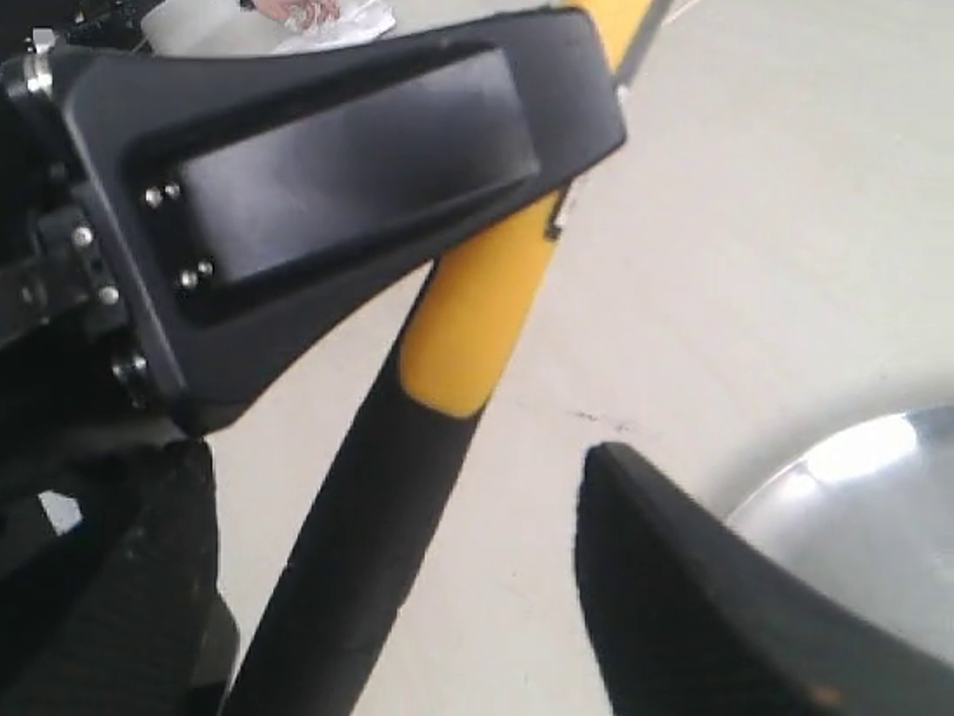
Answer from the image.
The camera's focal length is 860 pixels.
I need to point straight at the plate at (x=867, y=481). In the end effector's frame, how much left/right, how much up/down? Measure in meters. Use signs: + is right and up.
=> [0.206, -0.146]
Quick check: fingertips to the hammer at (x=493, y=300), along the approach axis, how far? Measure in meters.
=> 0.020
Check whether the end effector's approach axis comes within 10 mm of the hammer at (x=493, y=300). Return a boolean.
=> False
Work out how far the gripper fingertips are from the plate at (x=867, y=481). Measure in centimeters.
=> 33.2
